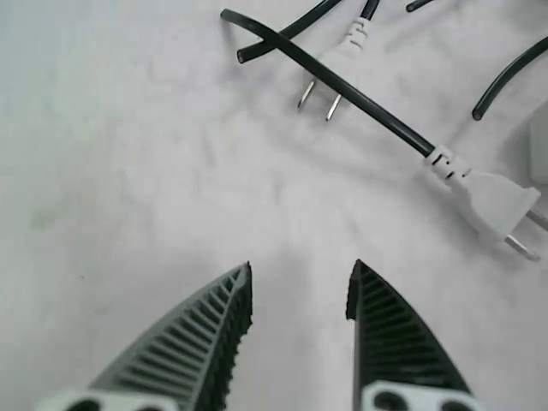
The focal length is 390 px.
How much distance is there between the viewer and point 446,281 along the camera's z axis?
5.15 inches

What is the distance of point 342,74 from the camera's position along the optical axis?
144 mm

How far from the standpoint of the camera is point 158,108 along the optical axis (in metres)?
0.16

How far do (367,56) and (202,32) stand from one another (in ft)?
0.22

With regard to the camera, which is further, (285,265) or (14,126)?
(14,126)

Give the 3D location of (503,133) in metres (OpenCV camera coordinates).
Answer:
(0.083, -0.024, 0.138)

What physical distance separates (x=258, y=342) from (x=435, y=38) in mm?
129

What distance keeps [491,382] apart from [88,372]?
136 millimetres

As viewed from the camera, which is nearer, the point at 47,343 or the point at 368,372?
the point at 368,372

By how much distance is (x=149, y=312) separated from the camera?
14.2cm

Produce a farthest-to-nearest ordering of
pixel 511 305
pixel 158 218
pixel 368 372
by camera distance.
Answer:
pixel 158 218
pixel 511 305
pixel 368 372

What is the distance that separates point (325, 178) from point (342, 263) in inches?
1.23

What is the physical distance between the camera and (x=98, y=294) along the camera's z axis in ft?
0.48

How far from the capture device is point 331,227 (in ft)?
0.46

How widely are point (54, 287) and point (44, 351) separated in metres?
0.02

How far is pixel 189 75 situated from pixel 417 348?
0.13 meters

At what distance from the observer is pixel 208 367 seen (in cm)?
8.4

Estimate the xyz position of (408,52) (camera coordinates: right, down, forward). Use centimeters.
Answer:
(5.4, -5.6, 14.8)

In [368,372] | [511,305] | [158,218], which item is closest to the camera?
[368,372]

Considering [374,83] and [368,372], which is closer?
[368,372]

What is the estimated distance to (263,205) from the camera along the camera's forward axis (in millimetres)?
145

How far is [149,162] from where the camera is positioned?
0.16m

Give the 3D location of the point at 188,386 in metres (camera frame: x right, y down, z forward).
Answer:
(-0.016, 0.038, 0.080)
